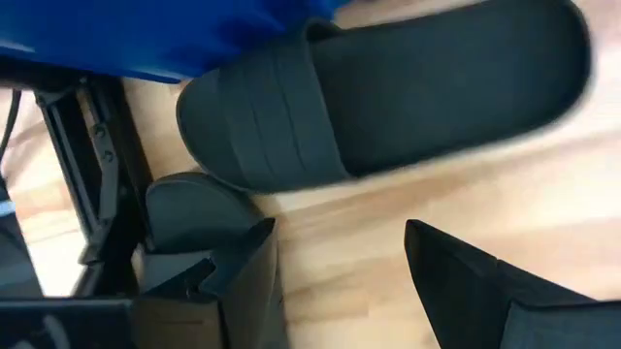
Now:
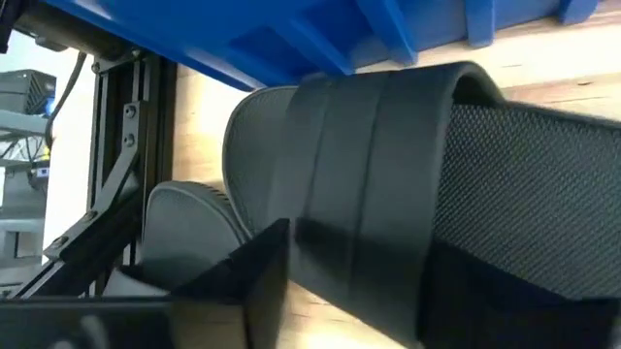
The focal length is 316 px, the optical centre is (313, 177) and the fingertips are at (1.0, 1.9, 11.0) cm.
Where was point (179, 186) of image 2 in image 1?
[170, 179]
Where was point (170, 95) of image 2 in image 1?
[125, 110]
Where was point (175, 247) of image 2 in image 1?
[184, 227]
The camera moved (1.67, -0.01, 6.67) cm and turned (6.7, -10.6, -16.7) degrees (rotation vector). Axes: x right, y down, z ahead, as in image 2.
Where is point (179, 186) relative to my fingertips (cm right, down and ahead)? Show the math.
Match in image 1: (170, 179)
Lens distortion: small
Without the rotation = (170, 179) rotated by (-6.7, 10.6, 16.7) degrees = (235, 184)
Shift in x = 235 − 179 = 56 px
Pixels from centre = 235 − 313 = -78 px
Depth = (focal length × move right − pixels from centre × move ahead) / shift = (316 × 1.67 − (-78) × 6.67) / 56 = (527.72 − (-520.26)) / 56 = 1047.98 / 56 = 18.7 cm
Right of the camera = (x − centre x) × depth / focal length = (179 − 313) × 18.7 / 316 = -7.9 cm
Down from the camera = (y − centre y) × depth / focal length = (186 − 177) × 18.7 / 316 = 0.5 cm
From the fingertips = (right, down, depth) − fingertips = (-7.9, 0.5, 18.7) − (1.0, 1.9, 11.0) = (-8.9, -1.4, 7.7) cm
Would the fingertips close on that exact spot? no
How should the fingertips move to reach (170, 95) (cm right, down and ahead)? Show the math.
Match in image 1: (125, 110)
Lens distortion: small
Without the rotation = (125, 110) rotated by (-6.7, 10.6, 16.7) degrees = (218, 113)
Shift in x = 218 − 170 = 48 px
Pixels from centre = 218 − 313 = -95 px
Depth = (focal length × move right − pixels from centre × move ahead) / shift = (316 × 1.67 − (-95) × 6.67) / 48 = (527.72 − (-633.65)) / 48 = 1161.37 / 48 = 24.2 cm
Right of the camera ≈ -11.1 cm
Down from the camera ≈ -6.3 cm
From the fingertips = (right, down, depth) − fingertips = (-11.1, -6.3, 24.2) − (1.0, 1.9, 11.0) = (-12.1, -8.2, 13.2) cm
Would the fingertips close on that exact spot? no
